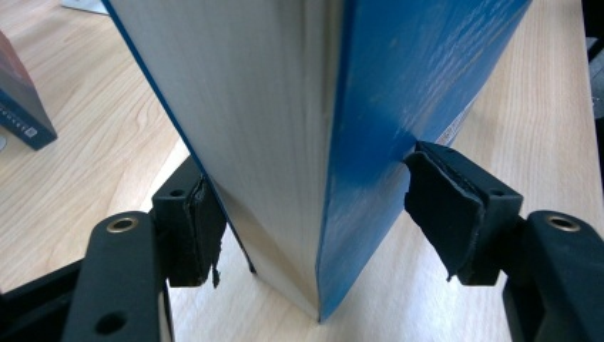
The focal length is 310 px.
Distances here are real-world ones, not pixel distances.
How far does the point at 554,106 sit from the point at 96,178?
29.8cm

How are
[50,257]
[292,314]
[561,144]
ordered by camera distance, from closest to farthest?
[292,314] < [50,257] < [561,144]

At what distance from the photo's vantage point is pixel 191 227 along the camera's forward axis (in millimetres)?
73

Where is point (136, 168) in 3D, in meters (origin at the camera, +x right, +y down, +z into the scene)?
(-0.103, -0.002, 0.190)

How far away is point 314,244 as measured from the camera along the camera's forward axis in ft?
0.224

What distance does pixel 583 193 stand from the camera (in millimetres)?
166

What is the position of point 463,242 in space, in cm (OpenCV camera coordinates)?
(3.9, 1.7, 7.4)

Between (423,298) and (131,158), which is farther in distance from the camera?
(131,158)

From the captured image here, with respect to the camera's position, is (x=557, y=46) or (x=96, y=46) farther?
(x=96, y=46)

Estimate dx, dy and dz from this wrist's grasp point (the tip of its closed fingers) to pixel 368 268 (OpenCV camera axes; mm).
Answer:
(22, 45, 37)

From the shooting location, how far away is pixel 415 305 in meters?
0.138

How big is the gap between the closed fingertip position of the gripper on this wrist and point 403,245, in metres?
0.069

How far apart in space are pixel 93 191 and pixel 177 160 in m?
0.051

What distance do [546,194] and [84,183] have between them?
265 mm

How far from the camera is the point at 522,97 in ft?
0.688

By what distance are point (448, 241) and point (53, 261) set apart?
0.186 metres

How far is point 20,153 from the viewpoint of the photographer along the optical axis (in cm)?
20.2

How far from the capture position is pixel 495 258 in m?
0.073

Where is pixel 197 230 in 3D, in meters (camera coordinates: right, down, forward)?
(-0.025, 0.014, 0.075)

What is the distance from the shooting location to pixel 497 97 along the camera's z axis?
0.211 m

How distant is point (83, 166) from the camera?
0.194m

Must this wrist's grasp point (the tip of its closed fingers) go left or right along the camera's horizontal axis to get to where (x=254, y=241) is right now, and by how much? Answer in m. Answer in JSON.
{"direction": "left", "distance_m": 0.025}

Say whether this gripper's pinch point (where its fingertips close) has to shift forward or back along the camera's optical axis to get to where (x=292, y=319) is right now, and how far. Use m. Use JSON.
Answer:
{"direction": "forward", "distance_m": 0.026}

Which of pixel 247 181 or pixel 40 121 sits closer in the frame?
pixel 247 181

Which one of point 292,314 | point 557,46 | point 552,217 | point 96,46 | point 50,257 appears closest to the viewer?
point 552,217

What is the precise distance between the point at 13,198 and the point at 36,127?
0.152 feet

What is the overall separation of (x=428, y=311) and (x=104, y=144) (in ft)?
0.701
